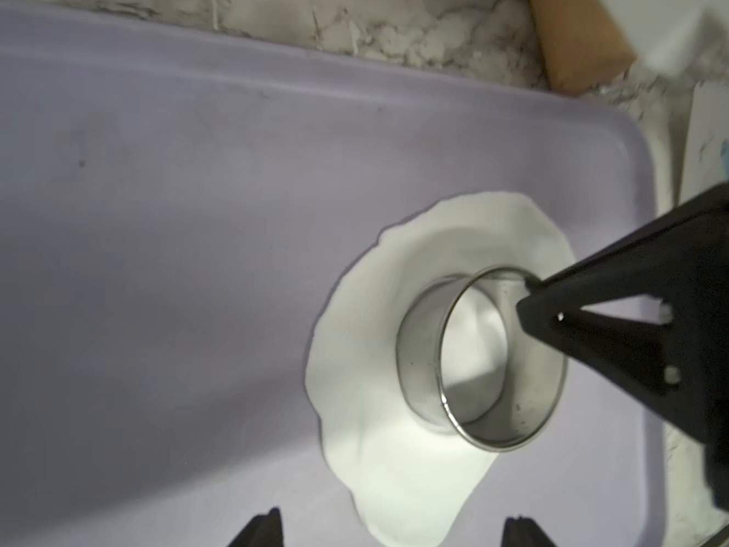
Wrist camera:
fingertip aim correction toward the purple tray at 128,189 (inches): left by 4; up by 3
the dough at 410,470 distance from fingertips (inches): 3
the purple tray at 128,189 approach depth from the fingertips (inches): 3
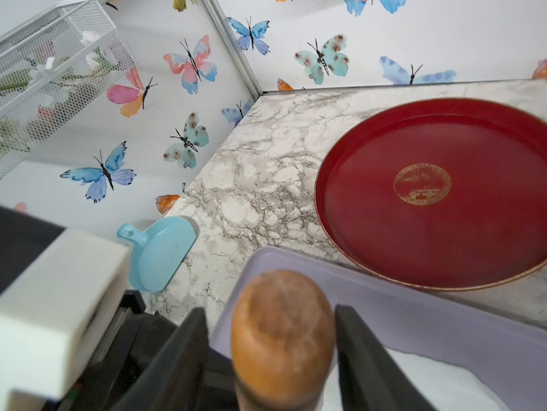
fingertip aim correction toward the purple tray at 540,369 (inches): right by 9; down by 6
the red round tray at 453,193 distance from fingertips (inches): 14
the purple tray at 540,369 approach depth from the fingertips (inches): 3
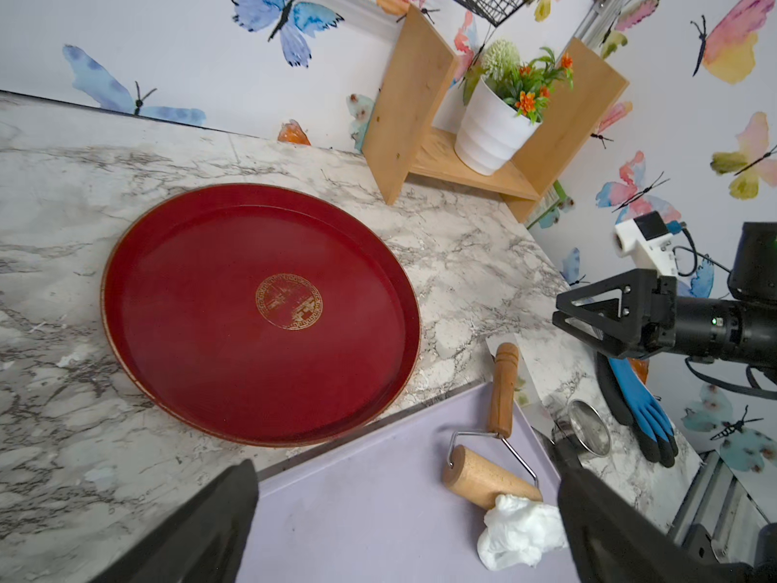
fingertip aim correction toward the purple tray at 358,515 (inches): left by 2; down by 7
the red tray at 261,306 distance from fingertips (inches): 11
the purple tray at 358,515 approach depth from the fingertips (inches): 4
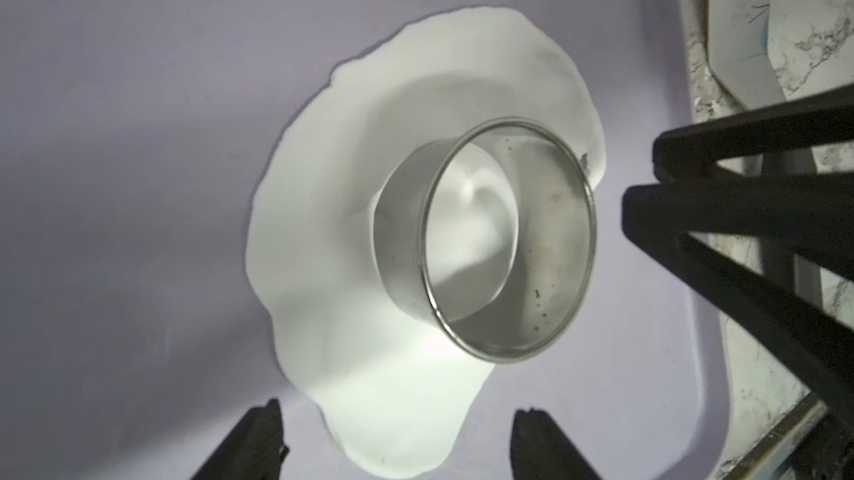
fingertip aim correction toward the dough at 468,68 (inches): right by 1; up by 2
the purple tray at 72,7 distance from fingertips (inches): 5
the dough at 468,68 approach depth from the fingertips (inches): 4
